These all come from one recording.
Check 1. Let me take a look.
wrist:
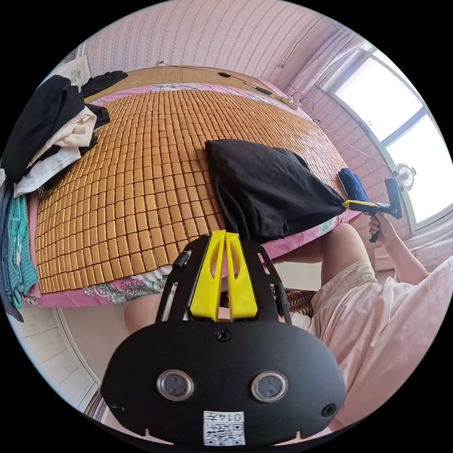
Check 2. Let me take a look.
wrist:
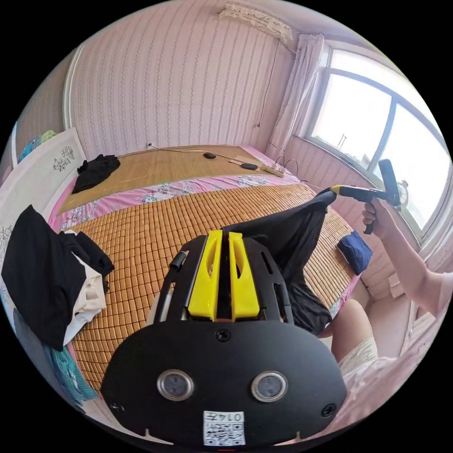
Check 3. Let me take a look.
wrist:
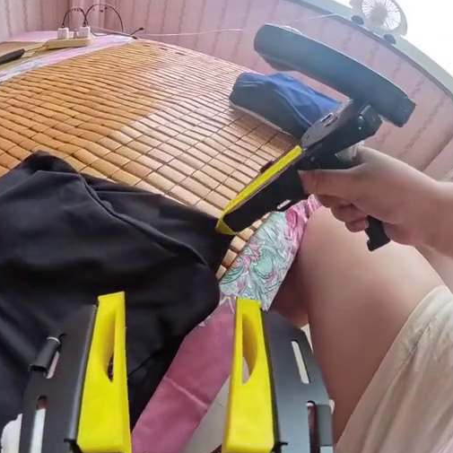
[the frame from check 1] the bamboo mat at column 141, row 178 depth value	0.264 m.
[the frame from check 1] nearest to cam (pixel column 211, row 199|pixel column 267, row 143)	Pixel column 211, row 199.
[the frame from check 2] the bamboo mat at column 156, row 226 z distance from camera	0.555 m.
